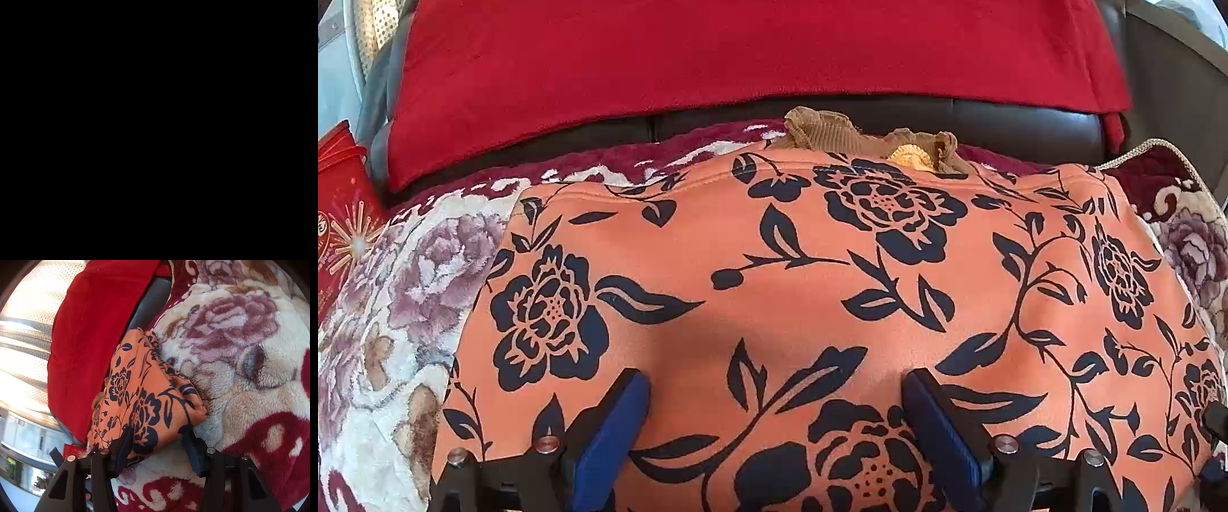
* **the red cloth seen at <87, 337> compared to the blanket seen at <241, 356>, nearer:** the blanket
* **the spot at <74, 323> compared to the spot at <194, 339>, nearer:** the spot at <194, 339>
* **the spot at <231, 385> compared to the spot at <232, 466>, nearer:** the spot at <232, 466>
